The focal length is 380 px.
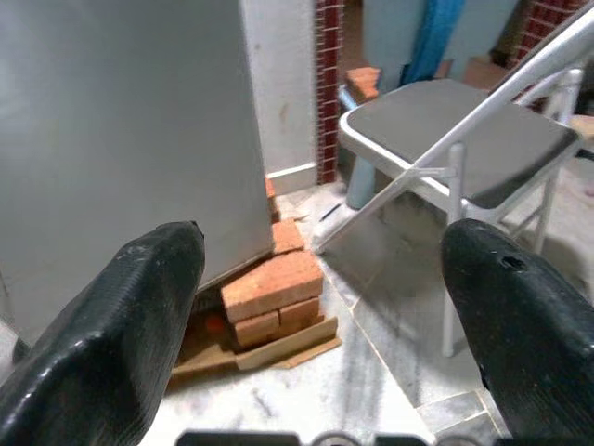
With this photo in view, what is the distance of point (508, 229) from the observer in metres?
1.142

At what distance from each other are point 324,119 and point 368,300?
1.785 ft

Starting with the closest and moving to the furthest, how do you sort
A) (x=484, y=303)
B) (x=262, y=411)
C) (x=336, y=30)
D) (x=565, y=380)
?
(x=565, y=380) < (x=484, y=303) < (x=262, y=411) < (x=336, y=30)

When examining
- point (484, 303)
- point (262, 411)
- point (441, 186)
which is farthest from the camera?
point (262, 411)

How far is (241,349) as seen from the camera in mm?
866

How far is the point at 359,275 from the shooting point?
1.030 m

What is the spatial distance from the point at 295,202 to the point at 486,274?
3.879 feet

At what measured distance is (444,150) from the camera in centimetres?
59.5

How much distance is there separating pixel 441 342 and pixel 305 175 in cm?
65.7

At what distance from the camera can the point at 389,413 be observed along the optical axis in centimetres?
77.9

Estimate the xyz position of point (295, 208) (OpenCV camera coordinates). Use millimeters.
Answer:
(-14, -49, 1234)

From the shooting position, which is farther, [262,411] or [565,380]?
[262,411]

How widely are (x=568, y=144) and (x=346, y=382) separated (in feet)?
2.231

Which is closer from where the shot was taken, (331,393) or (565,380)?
(565,380)

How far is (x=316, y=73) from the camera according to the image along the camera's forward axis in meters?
1.016

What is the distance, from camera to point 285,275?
0.810 metres

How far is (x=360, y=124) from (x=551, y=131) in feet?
1.321

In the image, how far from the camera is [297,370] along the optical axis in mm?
853

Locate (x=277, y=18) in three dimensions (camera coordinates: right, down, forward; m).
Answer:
(-0.055, -0.492, 0.893)

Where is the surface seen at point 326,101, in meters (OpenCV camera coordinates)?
(0.076, -0.352, 1.086)

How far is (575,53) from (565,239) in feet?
2.810

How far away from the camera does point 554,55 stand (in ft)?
1.492

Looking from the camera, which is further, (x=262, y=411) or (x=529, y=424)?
(x=262, y=411)
